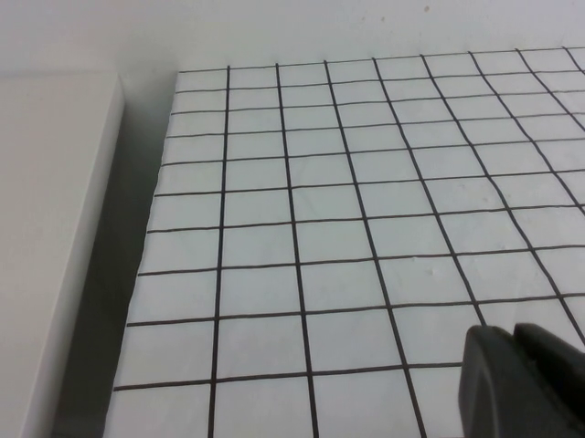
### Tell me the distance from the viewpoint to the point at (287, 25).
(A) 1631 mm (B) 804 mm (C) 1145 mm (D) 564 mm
D

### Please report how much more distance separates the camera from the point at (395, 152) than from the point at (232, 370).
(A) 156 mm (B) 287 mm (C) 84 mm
A

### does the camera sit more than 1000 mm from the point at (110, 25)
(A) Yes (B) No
B

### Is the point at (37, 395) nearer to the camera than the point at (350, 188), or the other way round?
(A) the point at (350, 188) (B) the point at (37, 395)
B

